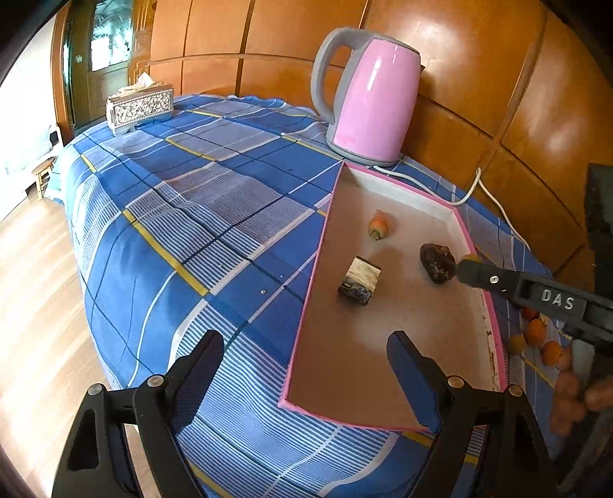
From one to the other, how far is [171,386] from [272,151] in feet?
1.172

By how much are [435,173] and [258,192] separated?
40.4cm

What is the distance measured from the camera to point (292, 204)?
0.256m

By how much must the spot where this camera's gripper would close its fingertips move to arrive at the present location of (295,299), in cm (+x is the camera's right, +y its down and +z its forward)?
(-0.7, -1.0, 4.6)

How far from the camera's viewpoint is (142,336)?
16.2 centimetres

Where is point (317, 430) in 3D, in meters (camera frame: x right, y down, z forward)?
(0.008, 0.106, 0.127)

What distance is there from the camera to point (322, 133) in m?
0.431

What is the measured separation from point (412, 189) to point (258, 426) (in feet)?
1.071

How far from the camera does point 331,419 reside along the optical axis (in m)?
0.102

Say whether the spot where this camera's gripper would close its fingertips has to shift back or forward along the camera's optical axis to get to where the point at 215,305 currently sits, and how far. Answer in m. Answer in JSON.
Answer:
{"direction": "forward", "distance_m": 0.031}

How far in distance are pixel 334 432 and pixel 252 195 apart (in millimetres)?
243

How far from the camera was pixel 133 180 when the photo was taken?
0.783 ft

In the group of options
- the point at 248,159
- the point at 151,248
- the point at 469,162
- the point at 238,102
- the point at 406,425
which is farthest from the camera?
the point at 238,102

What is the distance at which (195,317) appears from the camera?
156 millimetres

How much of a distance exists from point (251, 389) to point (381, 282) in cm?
14.1

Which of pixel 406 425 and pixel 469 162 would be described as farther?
pixel 469 162

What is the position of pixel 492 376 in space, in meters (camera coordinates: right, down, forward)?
(0.167, 0.097, 0.142)

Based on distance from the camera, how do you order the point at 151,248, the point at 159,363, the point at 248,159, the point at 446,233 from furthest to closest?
1. the point at 248,159
2. the point at 446,233
3. the point at 151,248
4. the point at 159,363

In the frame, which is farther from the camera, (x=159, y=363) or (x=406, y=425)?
(x=159, y=363)

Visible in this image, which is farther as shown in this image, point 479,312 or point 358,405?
point 479,312

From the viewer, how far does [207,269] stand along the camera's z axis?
0.588ft

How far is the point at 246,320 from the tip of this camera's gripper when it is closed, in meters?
0.049

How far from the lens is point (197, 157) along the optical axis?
30.0 centimetres

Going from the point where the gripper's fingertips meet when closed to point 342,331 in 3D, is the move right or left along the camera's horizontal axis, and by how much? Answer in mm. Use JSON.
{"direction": "right", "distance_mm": 28}

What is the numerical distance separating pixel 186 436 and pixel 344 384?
12.6 cm

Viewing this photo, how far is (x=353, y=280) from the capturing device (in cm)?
16.6

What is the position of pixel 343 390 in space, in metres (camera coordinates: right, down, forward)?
(0.026, 0.082, 0.139)
